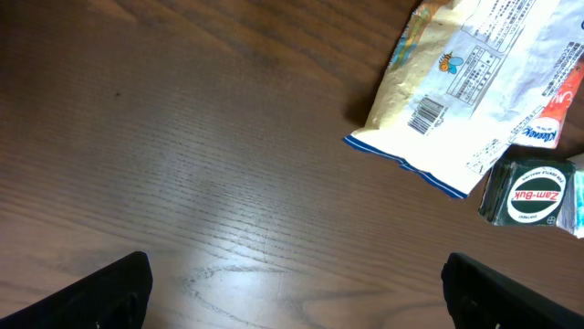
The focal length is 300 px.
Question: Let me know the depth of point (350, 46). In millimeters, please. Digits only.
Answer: 233

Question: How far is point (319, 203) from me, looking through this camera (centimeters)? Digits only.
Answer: 27.3

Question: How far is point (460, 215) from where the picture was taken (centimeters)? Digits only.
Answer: 29.2

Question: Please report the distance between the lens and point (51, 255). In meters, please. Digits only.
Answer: 0.262

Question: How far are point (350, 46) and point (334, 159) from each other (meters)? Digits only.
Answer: 0.094

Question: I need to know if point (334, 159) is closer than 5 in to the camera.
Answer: no

